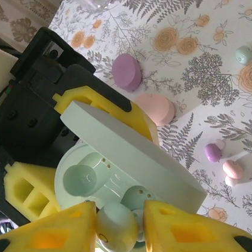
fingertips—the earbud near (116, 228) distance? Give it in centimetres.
About 1.2 centimetres.
